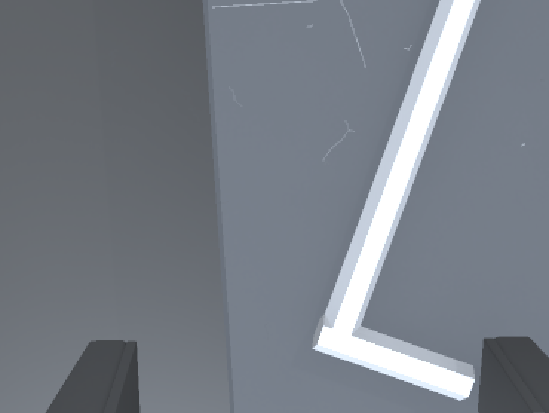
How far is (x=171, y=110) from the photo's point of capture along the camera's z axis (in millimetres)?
156

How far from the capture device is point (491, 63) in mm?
128

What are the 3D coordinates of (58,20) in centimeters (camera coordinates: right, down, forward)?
(-4.4, -3.8, 15.3)

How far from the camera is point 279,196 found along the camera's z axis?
0.419ft

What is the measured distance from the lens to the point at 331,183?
0.420 feet

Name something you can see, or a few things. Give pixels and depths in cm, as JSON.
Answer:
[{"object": "box", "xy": [488, 184], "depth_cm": 13.0}, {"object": "hex key", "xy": [393, 193], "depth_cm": 12.3}]

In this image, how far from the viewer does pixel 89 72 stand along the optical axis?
6.06 inches

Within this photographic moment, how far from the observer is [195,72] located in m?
0.155

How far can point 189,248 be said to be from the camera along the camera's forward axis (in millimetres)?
158

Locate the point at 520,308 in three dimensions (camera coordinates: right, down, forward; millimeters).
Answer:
(42, 17, 132)

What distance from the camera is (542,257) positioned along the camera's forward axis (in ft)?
0.430
